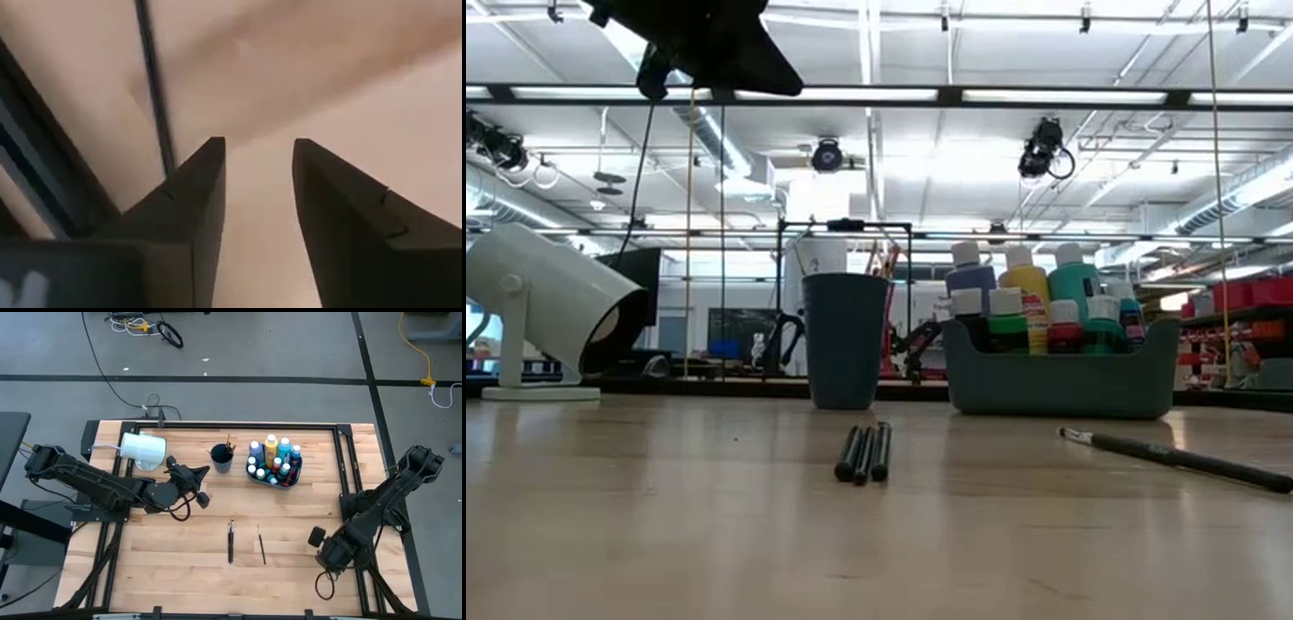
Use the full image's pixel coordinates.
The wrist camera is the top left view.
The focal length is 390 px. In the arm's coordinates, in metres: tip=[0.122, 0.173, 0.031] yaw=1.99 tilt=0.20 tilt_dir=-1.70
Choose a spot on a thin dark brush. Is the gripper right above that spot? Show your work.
Thin dark brush: at (153, 77)
Where the gripper would land: (276, 134)
Error right in the picture ~ -0.048 m
Error up in the picture ~ 0.022 m
Picture right, in the arm's axes = (cos(yaw), sin(yaw)) = (cos(1.99), sin(1.99)) = (-0.407, 0.913)
Picture up, in the arm's axes = (-sin(yaw), cos(yaw)) = (-0.913, -0.407)
Move = error right * picture right + error up * picture up = -0.048 * (-0.407, 0.913) + 0.022 * (-0.913, -0.407) = (-0.001, -0.053) m
Goal = tip + move = (0.122, 0.173) + (-0.001, -0.053) = (0.121, 0.120) m
Distance to move = sqrt((-0.001)**2 + (-0.053)**2) = 0.053 m
Lined up (within 0.02 m)? 0.053 >= 0.02, so no
